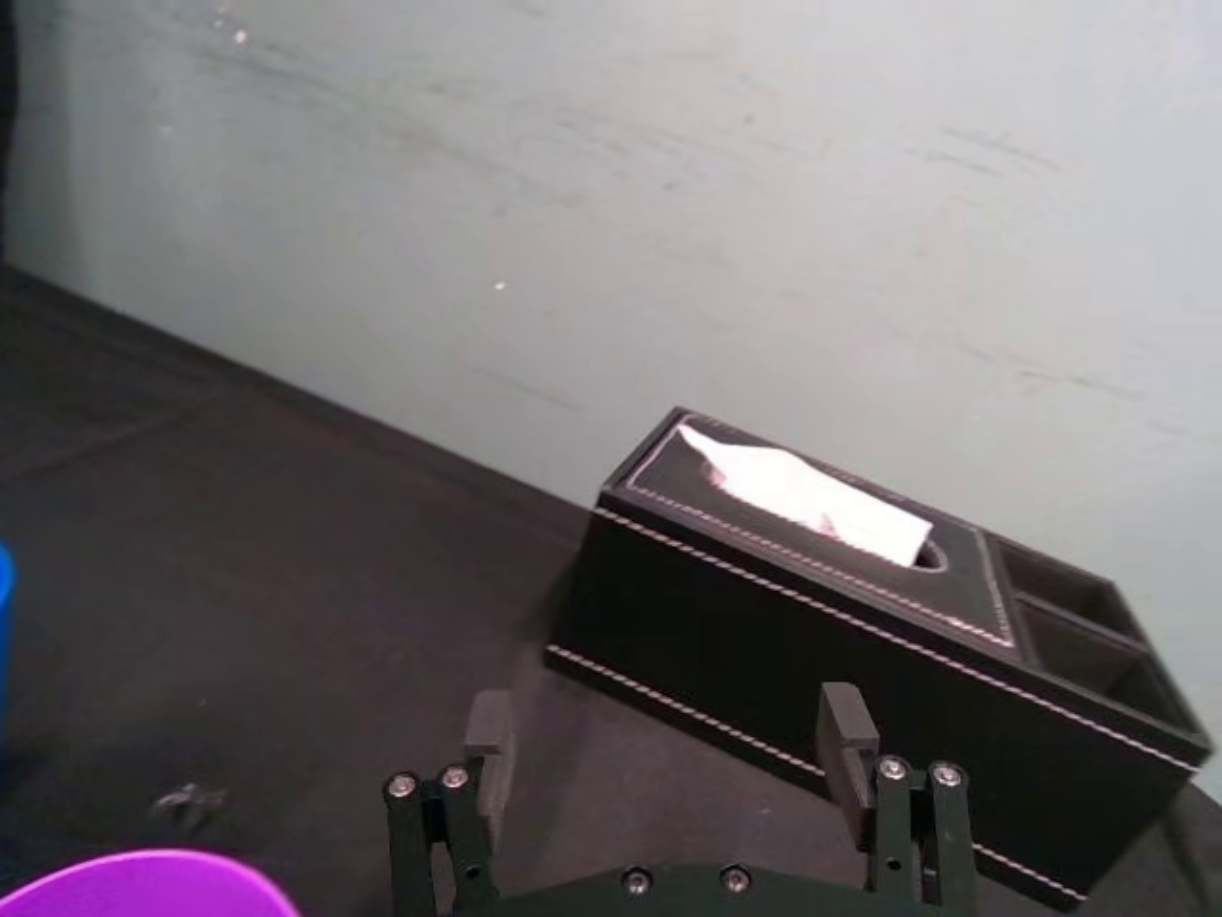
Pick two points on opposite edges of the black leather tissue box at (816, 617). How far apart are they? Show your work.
Actual size ≈ 23.5 cm
Opposite edges: (594, 511), (1178, 790)
Size in pixels = sqrt((1178 - 594)^2 + (790 - 511)^2) = 647 px
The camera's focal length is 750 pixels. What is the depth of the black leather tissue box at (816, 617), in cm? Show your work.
Distance = focal length * actual size / size in pixels = 750 * 23.5 / 647 = 27.2 cm
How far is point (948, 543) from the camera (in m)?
0.350
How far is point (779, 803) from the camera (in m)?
0.309
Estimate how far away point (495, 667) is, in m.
0.330
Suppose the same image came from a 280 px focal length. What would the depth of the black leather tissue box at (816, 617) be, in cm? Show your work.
Distance = focal length * actual size / size in pixels = 280 * 23.5 / 647 = 10.2 cm
